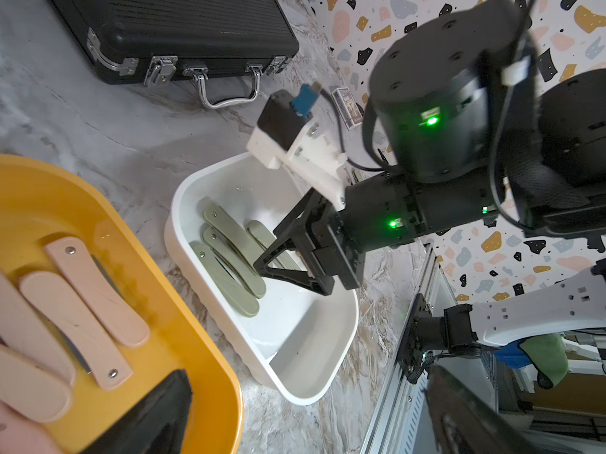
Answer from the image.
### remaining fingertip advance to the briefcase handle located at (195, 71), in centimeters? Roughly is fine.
28

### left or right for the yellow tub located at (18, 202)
left

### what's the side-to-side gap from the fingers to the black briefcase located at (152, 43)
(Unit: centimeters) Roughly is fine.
left: 14

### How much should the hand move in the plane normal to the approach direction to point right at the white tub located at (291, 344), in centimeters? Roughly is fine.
left: 2 and down: 17

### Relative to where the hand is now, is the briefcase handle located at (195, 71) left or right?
left

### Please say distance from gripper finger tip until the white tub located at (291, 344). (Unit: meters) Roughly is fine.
0.24

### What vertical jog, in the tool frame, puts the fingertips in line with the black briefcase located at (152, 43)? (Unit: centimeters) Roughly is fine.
up: 13

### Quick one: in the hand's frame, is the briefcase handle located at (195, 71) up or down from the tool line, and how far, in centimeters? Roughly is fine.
up: 11

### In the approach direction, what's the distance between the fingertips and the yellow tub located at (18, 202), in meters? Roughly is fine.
0.10

